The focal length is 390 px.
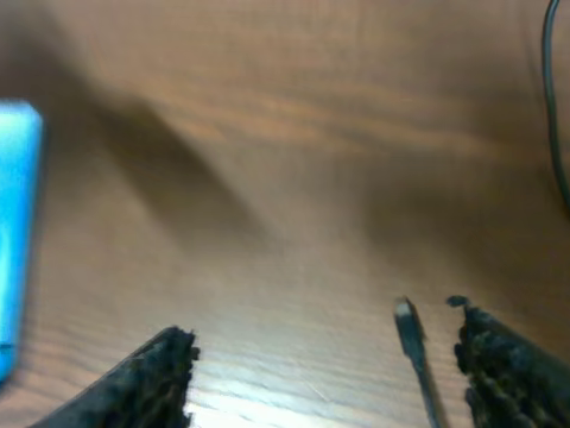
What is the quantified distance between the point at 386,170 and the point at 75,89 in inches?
9.20

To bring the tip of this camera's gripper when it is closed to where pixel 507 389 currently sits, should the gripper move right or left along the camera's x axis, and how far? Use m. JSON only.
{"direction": "right", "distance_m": 0.035}

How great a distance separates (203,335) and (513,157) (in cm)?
22.1

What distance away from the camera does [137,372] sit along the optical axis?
0.070m

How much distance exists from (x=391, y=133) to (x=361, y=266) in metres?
0.089

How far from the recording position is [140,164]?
0.271 m

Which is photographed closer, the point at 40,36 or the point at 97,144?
the point at 97,144

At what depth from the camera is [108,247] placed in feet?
0.857

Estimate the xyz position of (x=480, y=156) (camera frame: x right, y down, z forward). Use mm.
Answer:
(123, -36, 234)

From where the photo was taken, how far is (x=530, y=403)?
62 mm

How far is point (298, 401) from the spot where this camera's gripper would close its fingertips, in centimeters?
14.6

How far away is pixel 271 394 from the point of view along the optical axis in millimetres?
224

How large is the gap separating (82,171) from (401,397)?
253 mm

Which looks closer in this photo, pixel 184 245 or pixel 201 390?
pixel 201 390

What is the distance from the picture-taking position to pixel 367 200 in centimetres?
24.0

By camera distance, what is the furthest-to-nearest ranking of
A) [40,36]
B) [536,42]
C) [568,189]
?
1. [40,36]
2. [536,42]
3. [568,189]

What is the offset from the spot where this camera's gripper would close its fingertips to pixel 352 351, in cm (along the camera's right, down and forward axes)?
(3.3, 4.5, 12.7)

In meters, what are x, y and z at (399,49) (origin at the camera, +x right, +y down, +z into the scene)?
(0.079, -0.113, 0.259)

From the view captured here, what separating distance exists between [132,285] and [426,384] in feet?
0.618

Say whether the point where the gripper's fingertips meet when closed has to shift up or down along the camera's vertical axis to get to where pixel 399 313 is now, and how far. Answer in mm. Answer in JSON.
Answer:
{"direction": "down", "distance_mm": 24}

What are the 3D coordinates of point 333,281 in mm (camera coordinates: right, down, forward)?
(30, 41, 233)

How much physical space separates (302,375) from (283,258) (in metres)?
0.069

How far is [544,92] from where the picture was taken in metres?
0.236

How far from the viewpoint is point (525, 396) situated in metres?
0.063

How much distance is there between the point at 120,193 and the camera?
0.268 meters

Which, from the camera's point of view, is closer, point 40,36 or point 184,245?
point 184,245

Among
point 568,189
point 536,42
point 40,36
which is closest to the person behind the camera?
point 568,189
